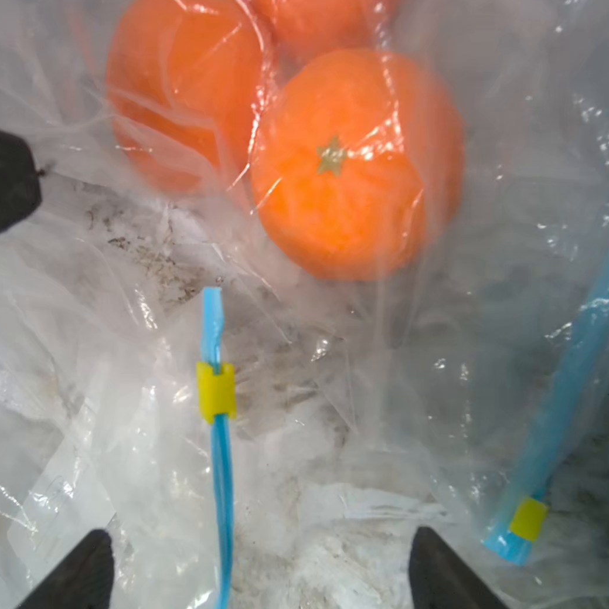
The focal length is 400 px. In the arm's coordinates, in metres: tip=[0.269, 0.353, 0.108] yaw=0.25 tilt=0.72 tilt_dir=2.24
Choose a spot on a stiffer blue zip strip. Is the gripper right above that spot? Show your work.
Stiffer blue zip strip: pixel (608, 292)
Spot straight below the gripper: (329, 482)
Error right in the image ≈ 0.111 m
Error up in the image ≈ 0.073 m
Image right, in the arm's axes = (cos(yaw), sin(yaw)) = (cos(0.25), sin(0.25)) = (0.969, 0.247)
Image up, in the arm's axes = (-sin(yaw), cos(yaw)) = (-0.247, 0.969)
Move = error right * image right + error up * image up = 0.111 * (0.969, 0.247) + 0.073 * (-0.247, 0.969) = (0.090, 0.098) m
Target = tip + move = (0.269, 0.353) + (0.090, 0.098) = (0.359, 0.451) m
Length of the move = sqrt(0.090^2 + 0.098^2) = 0.133 m
Lined up (within 0.02 m)? 0.133 >= 0.02, so no
